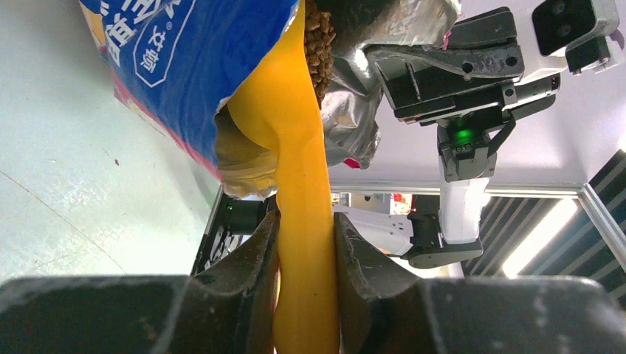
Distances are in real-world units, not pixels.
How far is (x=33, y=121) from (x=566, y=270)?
2.988 meters

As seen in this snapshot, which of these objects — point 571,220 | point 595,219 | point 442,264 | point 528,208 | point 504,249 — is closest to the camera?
point 442,264

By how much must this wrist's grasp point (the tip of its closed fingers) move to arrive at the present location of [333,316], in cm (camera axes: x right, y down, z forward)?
(0.8, 2.7, -4.7)

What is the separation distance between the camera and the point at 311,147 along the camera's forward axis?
0.452 ft

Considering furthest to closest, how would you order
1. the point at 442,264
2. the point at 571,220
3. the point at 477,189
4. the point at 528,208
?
the point at 528,208
the point at 571,220
the point at 442,264
the point at 477,189

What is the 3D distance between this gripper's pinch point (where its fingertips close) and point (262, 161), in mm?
34

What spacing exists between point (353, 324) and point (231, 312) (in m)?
0.038

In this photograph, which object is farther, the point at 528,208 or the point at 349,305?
the point at 528,208

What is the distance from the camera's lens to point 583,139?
783mm

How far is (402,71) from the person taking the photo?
0.245 meters

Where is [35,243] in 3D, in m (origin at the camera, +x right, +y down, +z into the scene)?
(-0.188, 0.044, 0.211)

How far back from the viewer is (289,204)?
4.90 inches

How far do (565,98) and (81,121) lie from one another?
0.879 metres

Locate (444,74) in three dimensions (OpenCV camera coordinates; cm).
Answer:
(10.3, -8.3, 25.2)

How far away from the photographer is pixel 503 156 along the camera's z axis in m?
0.838

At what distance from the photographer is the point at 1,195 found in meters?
0.189

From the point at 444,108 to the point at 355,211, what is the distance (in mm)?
326

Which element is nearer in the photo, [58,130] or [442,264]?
[58,130]

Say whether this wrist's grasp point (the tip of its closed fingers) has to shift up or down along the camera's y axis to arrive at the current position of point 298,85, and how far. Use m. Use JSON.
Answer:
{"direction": "up", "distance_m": 0.059}

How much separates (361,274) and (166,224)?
0.361 meters

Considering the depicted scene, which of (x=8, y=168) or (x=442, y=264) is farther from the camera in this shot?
(x=442, y=264)

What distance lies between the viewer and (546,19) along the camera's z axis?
0.242 metres

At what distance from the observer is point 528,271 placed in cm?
269.4

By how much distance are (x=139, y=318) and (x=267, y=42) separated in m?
0.106

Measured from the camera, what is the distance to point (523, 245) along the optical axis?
280.1cm

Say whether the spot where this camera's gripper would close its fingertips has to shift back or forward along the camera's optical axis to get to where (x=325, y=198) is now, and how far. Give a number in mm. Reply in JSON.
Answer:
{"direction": "back", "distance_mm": 21}

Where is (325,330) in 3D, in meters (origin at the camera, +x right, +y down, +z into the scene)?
(0.003, 0.048, 0.100)
